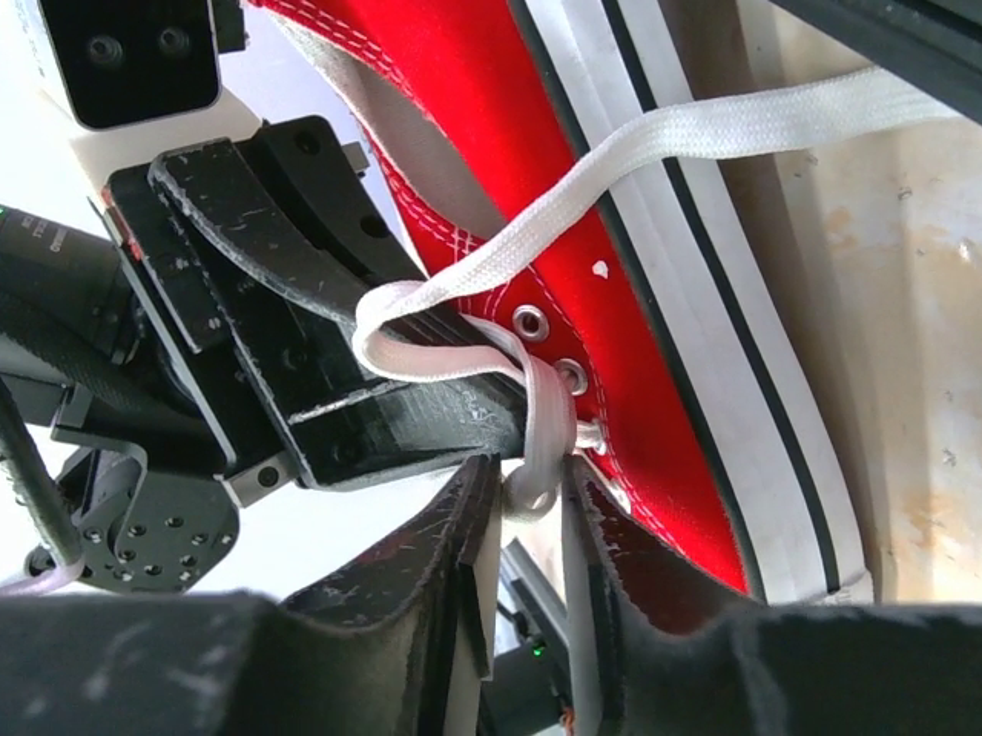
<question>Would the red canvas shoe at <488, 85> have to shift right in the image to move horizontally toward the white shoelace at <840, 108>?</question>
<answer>Yes.</answer>
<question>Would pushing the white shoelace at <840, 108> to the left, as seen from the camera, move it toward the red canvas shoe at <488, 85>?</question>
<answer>Yes.</answer>
